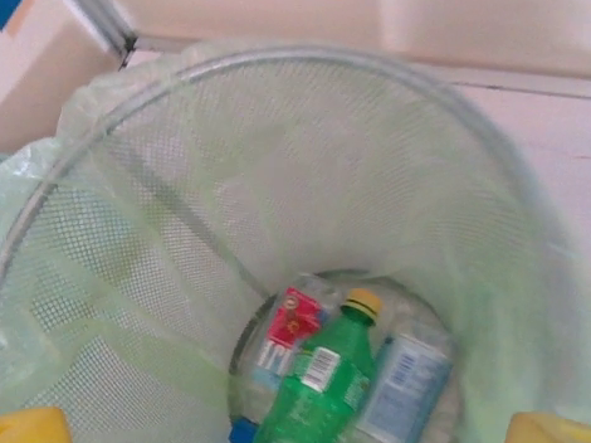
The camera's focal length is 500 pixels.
<question>camera frame: the location of the green soda bottle @ x=316, y=404 relative to the bin @ x=133, y=208, as left/right, up/down, forward/back distances? Roughly is fine.</question>
<answer>right by 4 inches; down by 6 inches; forward by 4 inches</answer>
<question>Going by the image alone, is the bin @ x=133, y=208 on the right or the left of the small red-labelled bottle @ x=291, y=320?</question>
<answer>left</answer>
<question>Can you tell me whether moving the gripper 20 inches forward would leave its fingertips short of the small red-labelled bottle @ x=291, y=320? Write 1 for yes and 0 for no.</question>
<answer>0</answer>
<question>in the photo, does the bin @ x=133, y=208 have to go down or up to get to the small red-labelled bottle @ x=291, y=320?</question>
<answer>down</answer>
